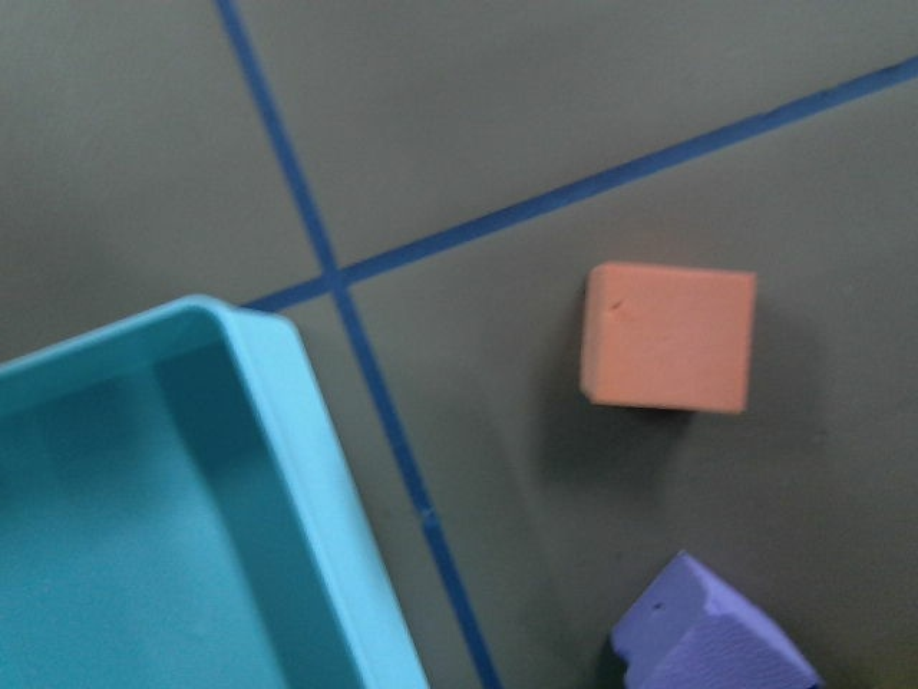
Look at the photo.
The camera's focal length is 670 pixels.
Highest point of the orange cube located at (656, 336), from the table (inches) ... 2.3
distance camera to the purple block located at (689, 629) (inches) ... 11.8
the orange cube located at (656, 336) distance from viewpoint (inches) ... 11.3
